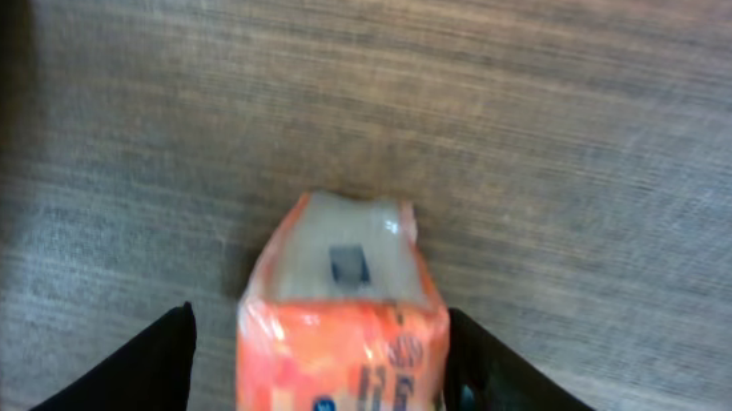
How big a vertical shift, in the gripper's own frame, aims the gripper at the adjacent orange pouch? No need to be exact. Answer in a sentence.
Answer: The gripper-frame vertical offset from the gripper line to the adjacent orange pouch comes out to 3cm up.
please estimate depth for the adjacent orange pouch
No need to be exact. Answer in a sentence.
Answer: The adjacent orange pouch lies at roughly 5cm from the camera.
